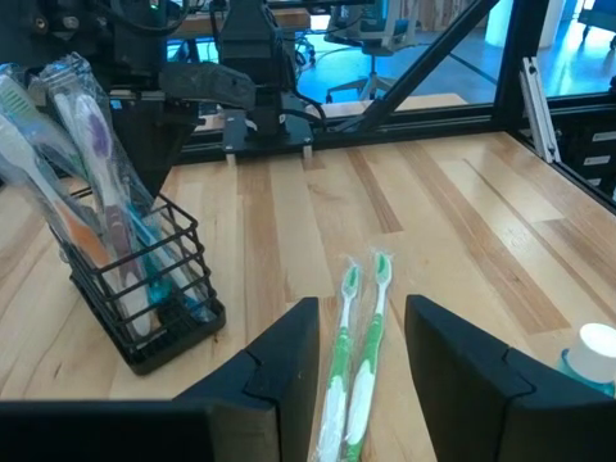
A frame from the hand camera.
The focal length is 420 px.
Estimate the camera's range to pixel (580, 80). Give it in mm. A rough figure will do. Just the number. 2909
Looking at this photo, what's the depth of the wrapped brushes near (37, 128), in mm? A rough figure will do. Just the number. 231
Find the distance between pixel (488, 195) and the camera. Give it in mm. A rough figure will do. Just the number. 478
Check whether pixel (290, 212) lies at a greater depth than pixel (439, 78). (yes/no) No.
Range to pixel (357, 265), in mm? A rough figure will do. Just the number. 372
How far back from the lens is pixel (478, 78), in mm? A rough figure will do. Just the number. 3331
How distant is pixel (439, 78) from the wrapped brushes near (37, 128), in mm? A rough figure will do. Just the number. 3605
